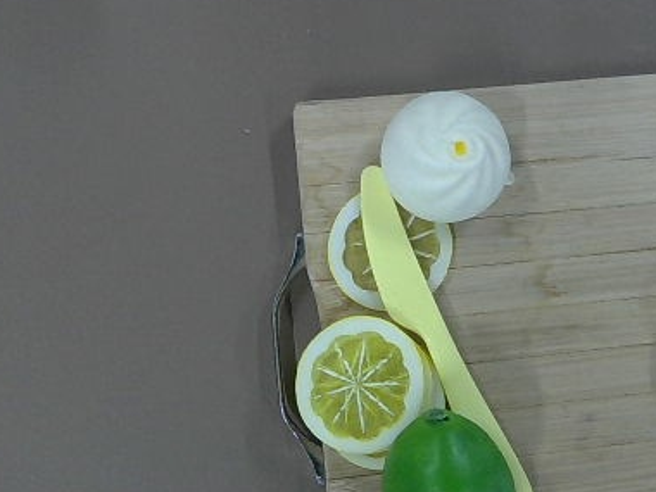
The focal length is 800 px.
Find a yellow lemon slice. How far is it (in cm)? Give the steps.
Location: (365, 378)
Edge pixels: (312, 431), (408, 335)
Apparent size = sqrt((408 - 312)^2 + (431 - 335)^2) = 136 px
Real size ≈ 5.9 cm
Depth = focal length * real size / apparent size = 800 * 5.9 / 136 = 34.7 cm
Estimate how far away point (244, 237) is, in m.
0.384
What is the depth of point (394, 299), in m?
0.363
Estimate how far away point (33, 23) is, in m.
0.385
